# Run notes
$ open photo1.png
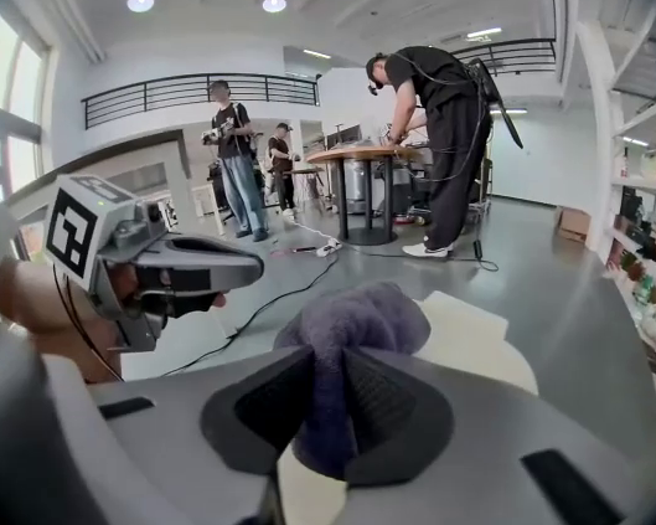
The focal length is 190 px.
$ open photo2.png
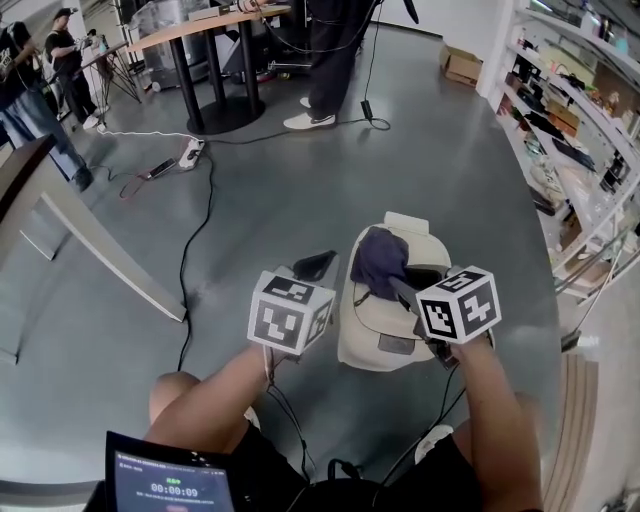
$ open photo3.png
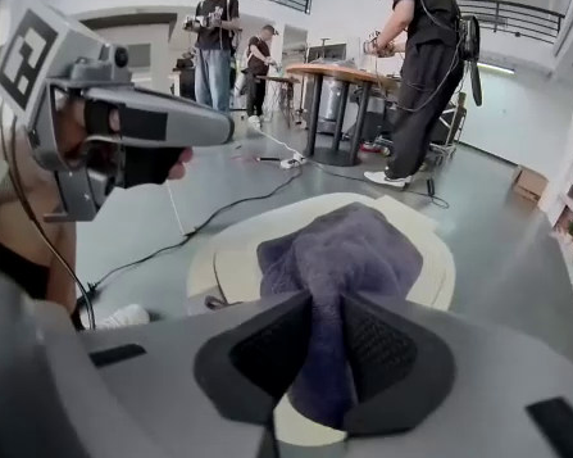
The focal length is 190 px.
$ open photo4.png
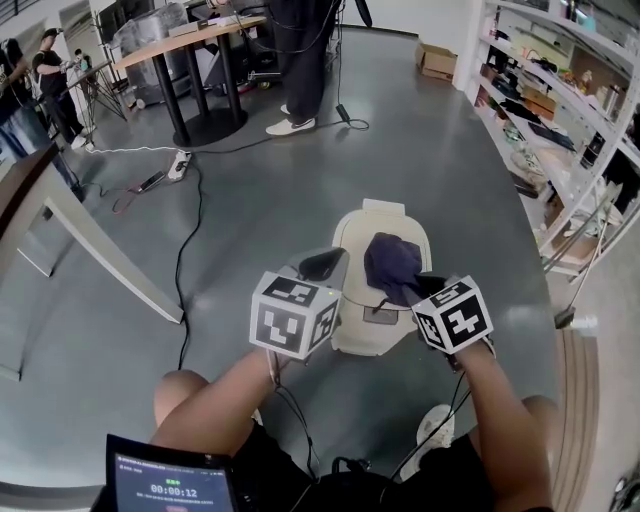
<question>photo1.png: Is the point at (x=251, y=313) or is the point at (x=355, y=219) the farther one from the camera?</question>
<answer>the point at (x=355, y=219)</answer>
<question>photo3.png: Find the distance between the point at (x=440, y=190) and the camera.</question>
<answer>125.5 centimeters</answer>
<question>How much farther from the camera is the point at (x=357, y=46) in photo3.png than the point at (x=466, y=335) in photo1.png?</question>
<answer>236.1 centimeters</answer>
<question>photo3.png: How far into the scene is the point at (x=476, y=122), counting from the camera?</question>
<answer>292.4 centimeters</answer>
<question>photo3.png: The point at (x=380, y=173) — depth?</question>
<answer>124.4 centimeters</answer>
